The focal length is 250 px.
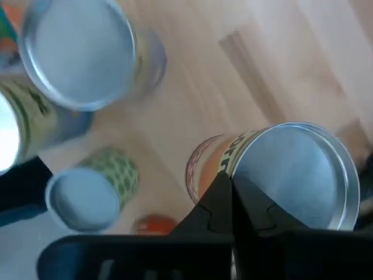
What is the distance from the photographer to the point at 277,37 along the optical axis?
0.858 ft

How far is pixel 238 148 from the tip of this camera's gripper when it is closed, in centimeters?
1.7

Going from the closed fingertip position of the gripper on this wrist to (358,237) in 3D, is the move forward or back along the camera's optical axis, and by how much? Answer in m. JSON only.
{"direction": "back", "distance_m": 0.075}

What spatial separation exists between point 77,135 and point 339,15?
0.947 feet

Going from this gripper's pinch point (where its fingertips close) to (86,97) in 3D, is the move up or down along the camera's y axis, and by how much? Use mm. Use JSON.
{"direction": "up", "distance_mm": 44}

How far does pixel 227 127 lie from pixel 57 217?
0.165m

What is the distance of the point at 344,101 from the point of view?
26.8cm

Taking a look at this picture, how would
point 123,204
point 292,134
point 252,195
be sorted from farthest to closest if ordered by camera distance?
point 123,204
point 292,134
point 252,195

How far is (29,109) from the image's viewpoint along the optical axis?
0.170 m

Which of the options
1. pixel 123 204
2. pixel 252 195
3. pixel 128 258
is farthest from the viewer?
pixel 123 204

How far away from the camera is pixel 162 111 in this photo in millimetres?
247

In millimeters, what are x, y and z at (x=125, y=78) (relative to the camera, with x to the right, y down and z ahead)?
(-34, -34, 145)

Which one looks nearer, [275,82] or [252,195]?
[252,195]

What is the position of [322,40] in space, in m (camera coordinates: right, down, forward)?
(0.142, -0.105, 0.257)

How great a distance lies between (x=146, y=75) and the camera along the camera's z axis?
24.1 centimetres

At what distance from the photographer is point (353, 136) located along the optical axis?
27.6 cm

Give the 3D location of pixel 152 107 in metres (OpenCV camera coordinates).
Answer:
(-0.032, -0.031, 0.247)

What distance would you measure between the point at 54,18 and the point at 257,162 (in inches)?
5.15

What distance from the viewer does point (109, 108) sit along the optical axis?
0.252 meters

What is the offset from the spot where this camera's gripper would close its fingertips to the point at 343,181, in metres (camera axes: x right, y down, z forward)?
(0.062, 0.001, 0.013)

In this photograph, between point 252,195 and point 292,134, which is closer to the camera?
point 252,195

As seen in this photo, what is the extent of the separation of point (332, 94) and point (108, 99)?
23.9cm

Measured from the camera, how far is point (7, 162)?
16.6cm

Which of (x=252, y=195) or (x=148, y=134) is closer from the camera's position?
(x=252, y=195)

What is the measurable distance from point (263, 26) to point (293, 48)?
4.0 centimetres

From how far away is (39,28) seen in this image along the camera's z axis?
5.60 inches

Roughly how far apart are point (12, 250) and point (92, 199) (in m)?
1.120
